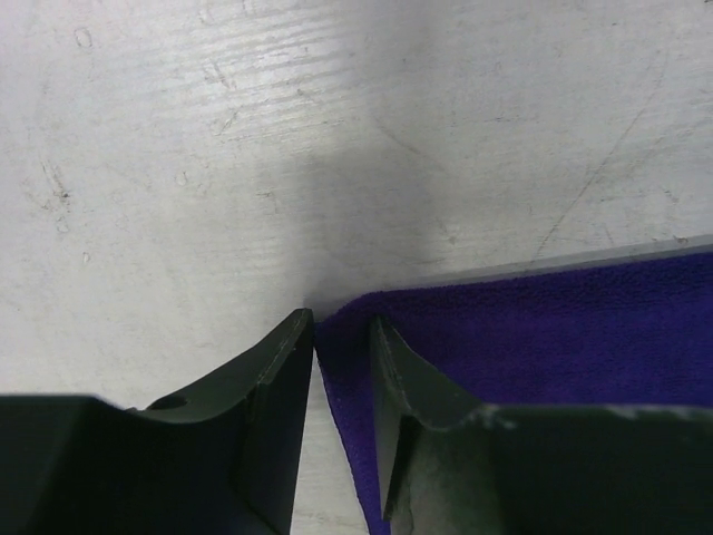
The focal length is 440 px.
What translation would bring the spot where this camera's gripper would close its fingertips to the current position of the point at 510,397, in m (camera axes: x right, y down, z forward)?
(0.062, 0.028, 0.009)

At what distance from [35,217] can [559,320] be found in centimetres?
17.6

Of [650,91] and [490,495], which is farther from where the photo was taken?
[650,91]

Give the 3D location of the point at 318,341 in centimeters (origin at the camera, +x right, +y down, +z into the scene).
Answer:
(-1.3, 2.4, 15.3)

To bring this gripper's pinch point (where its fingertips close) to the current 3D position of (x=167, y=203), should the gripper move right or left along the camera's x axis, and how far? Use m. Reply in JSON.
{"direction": "left", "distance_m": 0.054}

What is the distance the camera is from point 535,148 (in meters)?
0.125

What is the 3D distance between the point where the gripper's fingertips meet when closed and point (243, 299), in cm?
3.4

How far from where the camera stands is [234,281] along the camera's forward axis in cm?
14.9

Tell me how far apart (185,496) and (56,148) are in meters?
0.124

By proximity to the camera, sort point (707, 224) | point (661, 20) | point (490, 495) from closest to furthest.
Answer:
point (490, 495)
point (661, 20)
point (707, 224)

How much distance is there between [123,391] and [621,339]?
7.29 inches

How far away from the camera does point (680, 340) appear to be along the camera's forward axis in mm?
142

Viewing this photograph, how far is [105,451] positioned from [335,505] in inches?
7.20

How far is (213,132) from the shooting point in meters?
0.128

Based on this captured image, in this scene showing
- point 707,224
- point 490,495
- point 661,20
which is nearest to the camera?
point 490,495

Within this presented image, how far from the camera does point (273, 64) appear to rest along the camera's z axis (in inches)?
4.68

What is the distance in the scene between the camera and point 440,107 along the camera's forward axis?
122mm

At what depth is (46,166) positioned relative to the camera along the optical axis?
5.30 inches

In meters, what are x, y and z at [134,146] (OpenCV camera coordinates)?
(-0.066, -0.038, 0.131)

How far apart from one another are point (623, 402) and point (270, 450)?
13.2 centimetres

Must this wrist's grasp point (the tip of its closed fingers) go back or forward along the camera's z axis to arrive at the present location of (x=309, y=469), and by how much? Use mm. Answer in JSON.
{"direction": "forward", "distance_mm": 37}

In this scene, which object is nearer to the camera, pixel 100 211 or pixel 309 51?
pixel 309 51

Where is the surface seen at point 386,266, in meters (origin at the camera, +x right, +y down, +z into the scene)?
(0.010, -0.002, 0.144)

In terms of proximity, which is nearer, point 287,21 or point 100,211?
point 287,21

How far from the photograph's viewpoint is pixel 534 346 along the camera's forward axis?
0.487 ft

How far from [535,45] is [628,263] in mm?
73

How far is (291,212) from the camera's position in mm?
137
